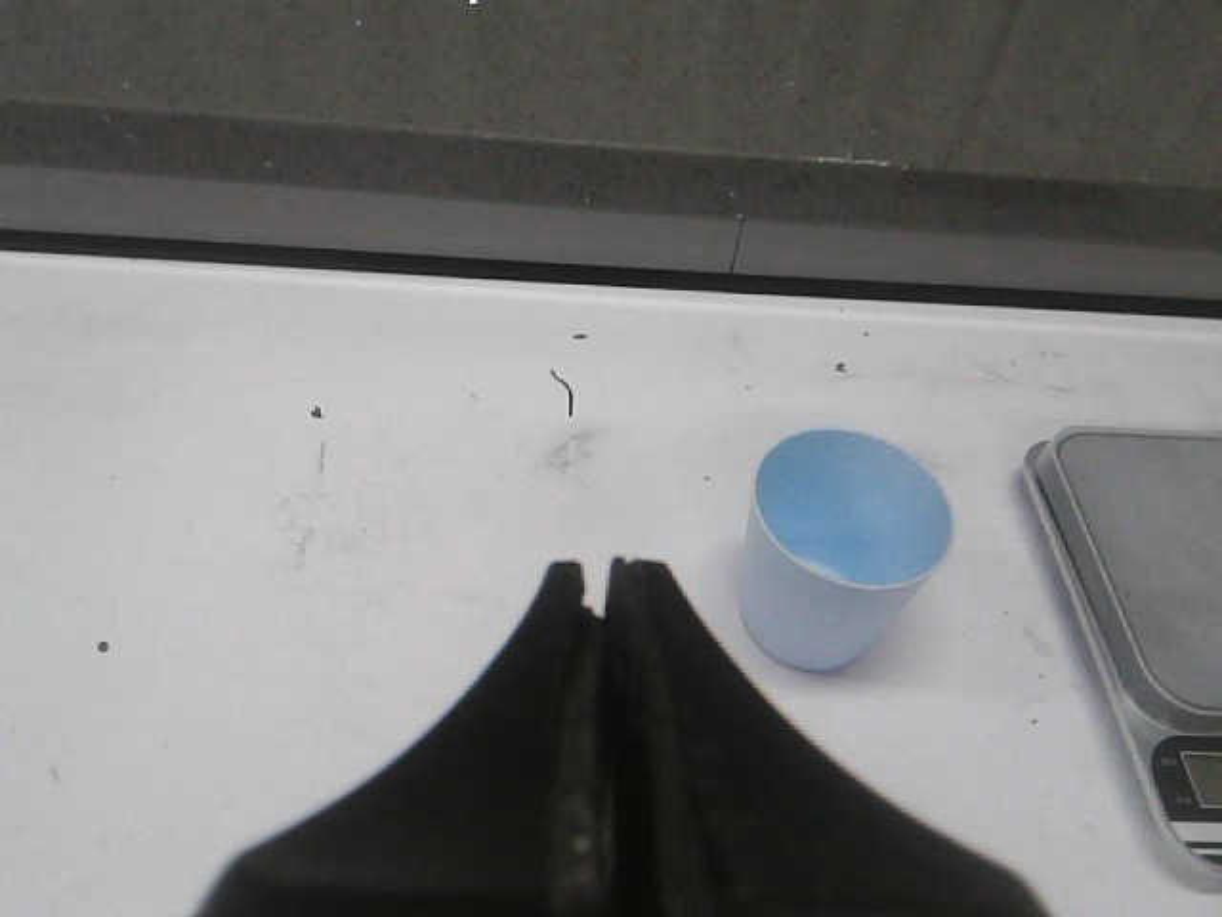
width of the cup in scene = 7.1 cm
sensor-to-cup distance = 40.6 cm
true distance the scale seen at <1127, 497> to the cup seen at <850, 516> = 12.9 cm
